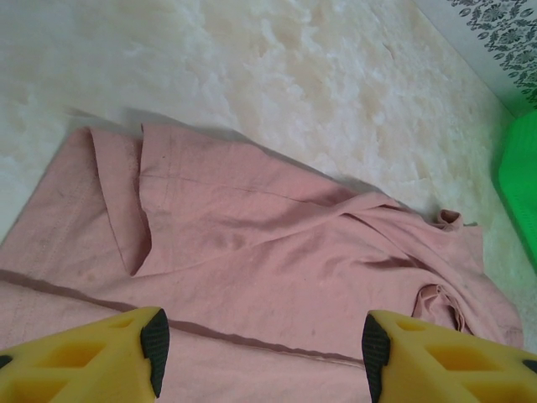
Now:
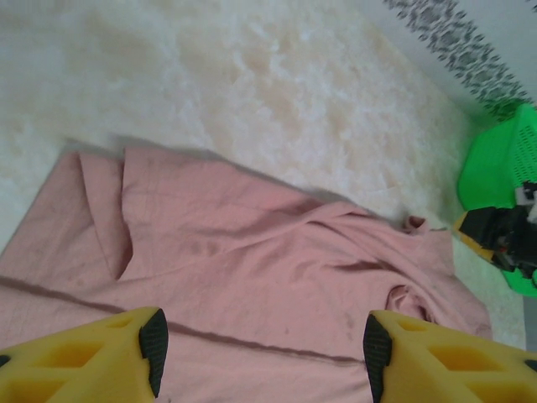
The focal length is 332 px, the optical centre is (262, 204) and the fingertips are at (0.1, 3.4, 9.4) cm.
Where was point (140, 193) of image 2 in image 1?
[159, 177]
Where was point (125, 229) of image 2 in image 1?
[142, 218]
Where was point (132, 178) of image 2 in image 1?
[152, 160]
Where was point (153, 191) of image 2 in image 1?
[175, 176]
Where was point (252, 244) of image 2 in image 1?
[280, 238]
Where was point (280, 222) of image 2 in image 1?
[312, 214]
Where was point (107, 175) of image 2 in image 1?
[123, 155]
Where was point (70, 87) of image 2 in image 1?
[82, 53]
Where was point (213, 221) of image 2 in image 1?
[239, 210]
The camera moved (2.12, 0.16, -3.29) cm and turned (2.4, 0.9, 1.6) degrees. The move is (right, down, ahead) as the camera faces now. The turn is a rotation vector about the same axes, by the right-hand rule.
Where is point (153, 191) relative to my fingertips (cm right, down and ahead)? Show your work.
In image 1: (175, 176)
Lens distortion: small
Corrected for the turn = (175, 176) rotated by (-2.4, -0.9, -1.6) degrees = (169, 192)
Parallax in x = 169 - 153 = 16 px
Pixels from centre = 169 - 262 = -93 px
Depth = (focal length · move right - pixels from centre · move ahead) / parallax = (332 · 2.12 - (-93) · (-3.29)) / 16 = (703.84 - 305.97) / 16 = 397.87 / 16 = 24.9 cm
Right of the camera = (x - centre x) · depth / focal length = (153 - 262) · 24.9 / 332 = -8.2 cm
Down from the camera = (y - centre y) · depth / focal length = (191 - 204) · 24.9 / 332 = -1.0 cm
From the fingertips = (right, down, depth) - fingertips = (-8.2, -1.0, 24.9) - (0.1, 3.4, 9.4) = (-8.3, -4.4, 15.5) cm
Would the fingertips close on that exact spot? no
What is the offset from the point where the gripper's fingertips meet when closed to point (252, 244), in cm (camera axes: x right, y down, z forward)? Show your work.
In image 1: (280, 238)
Lens distortion: small
Corrected for the turn = (280, 238) rotated by (-2.4, -0.9, -1.6) degrees = (276, 252)
Parallax in x = 276 - 252 = 24 px
Pixels from centre = 276 - 262 = 14 px
Depth = (focal length · move right - pixels from centre · move ahead) / parallax = (332 · 2.12 - 14 · (-3.29)) / 24 = (703.84 - (-46.06)) / 24 = 749.9 / 24 = 31.2 cm
Right of the camera = (x - centre x) · depth / focal length = (252 - 262) · 31.2 / 332 = -0.9 cm
Down from the camera = (y - centre y) · depth / focal length = (244 - 204) · 31.2 / 332 = 3.8 cm
From the fingertips = (right, down, depth) - fingertips = (-0.9, 3.8, 31.2) - (0.1, 3.4, 9.4) = (-1.0, 0.4, 21.8) cm
Would the fingertips close on that exact spot? no
